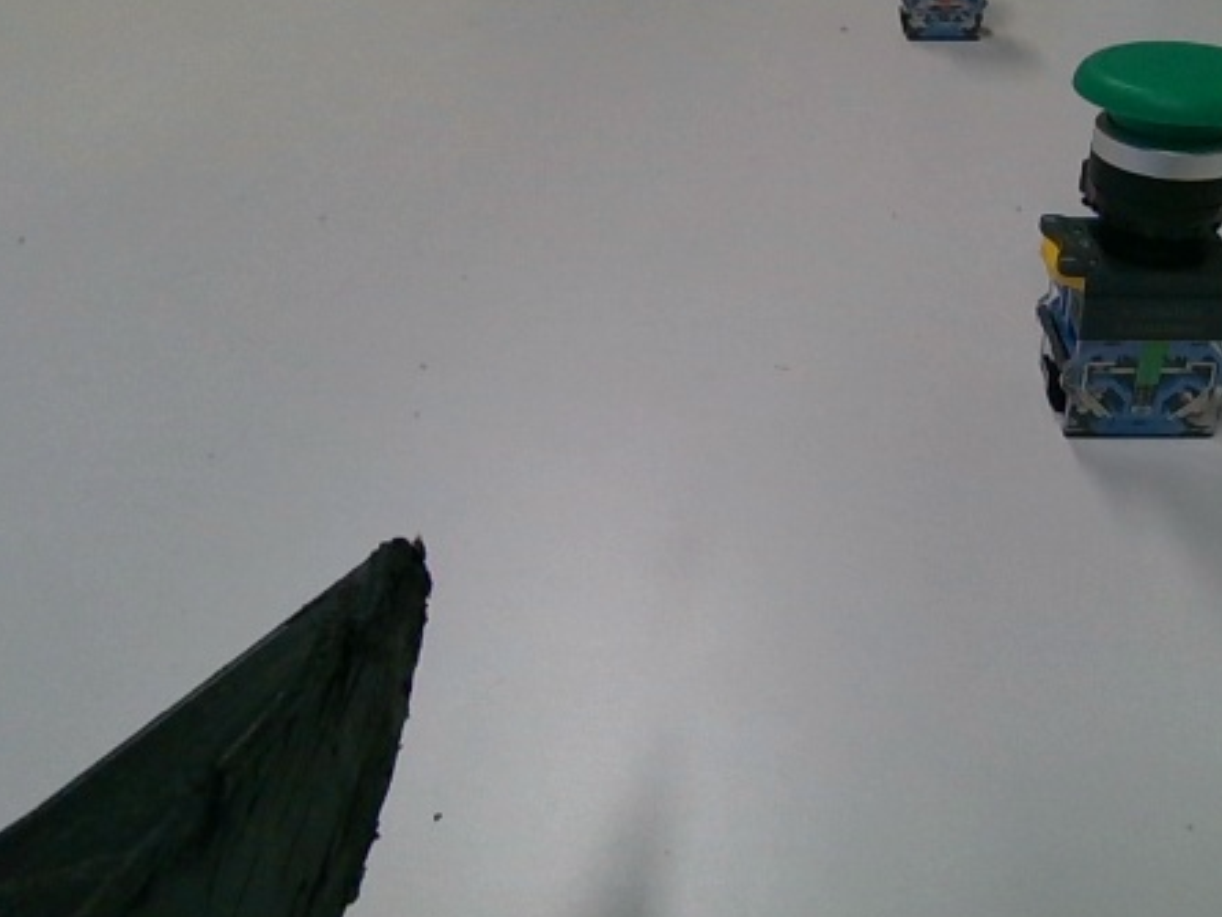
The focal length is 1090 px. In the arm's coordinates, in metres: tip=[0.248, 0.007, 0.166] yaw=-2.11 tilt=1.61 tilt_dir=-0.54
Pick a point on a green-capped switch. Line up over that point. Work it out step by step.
Green-capped switch: pixel (1160, 245)
Where the gripper would land: below the picture
Error right in the picture ≈ 0.069 m
Error up in the picture ≈ 0.124 m
Picture right, in the arm's axes = (cos(yaw), sin(yaw)) = (cos(-2.11), sin(-2.11)) = (-0.513, -0.858)
Picture up, in the arm's axes = (-sin(yaw), cos(yaw)) = (0.858, -0.513)
Move = error right × picture right + error up × picture up = 0.069 × (-0.513, -0.858) + 0.124 × (0.858, -0.513) = (0.071, -0.123) m
Target = tip + move = (0.248, 0.007) + (0.071, -0.123) = (0.319, -0.116) m
Length of the move = √(0.071² + (-0.123)²) = 0.142 m
Lined up before moving (within 0.02 m)? 0.142 ≥ 0.02, so no
